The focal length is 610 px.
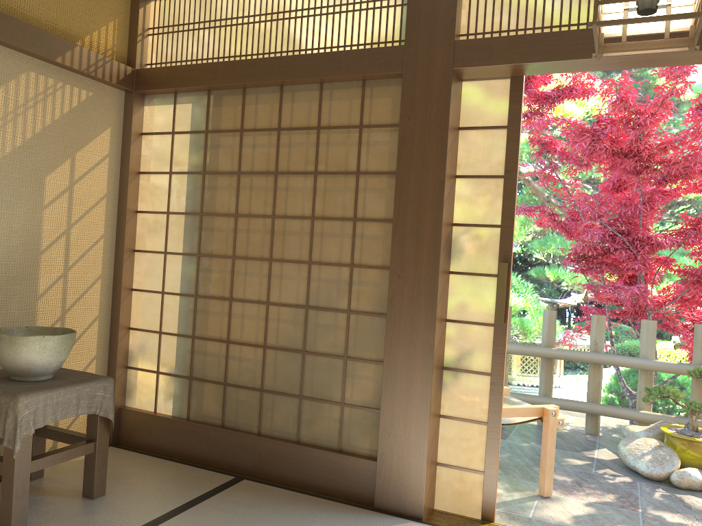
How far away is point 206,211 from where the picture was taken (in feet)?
12.1

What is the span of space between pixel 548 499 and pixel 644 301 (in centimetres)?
250

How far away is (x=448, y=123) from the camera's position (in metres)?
2.98

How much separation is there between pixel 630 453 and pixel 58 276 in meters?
3.97

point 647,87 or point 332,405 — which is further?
point 647,87

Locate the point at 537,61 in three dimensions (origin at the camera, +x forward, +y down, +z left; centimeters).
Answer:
(281, -93, -86)

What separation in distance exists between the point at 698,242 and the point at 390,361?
4.13 m

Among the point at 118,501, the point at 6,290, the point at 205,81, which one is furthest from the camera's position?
the point at 205,81

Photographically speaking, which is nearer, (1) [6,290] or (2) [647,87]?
(1) [6,290]

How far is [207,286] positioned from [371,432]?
1310 millimetres

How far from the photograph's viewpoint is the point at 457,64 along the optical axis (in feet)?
9.74

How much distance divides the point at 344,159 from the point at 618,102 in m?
2.61

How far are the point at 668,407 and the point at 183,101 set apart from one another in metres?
7.57

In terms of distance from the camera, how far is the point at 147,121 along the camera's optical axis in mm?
3880

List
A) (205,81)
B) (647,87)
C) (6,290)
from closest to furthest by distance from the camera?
(6,290) < (205,81) < (647,87)

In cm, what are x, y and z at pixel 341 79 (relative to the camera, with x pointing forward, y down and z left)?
(327, -99, 5)

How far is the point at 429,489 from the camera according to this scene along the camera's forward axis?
3.06 m

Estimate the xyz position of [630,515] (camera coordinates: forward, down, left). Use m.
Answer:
(3.50, 1.45, -1.61)

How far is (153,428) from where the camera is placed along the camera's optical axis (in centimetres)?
374

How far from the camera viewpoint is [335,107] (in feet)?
10.9

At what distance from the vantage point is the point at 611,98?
15.6 feet

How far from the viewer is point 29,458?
2.63 m

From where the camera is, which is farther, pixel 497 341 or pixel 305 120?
pixel 305 120
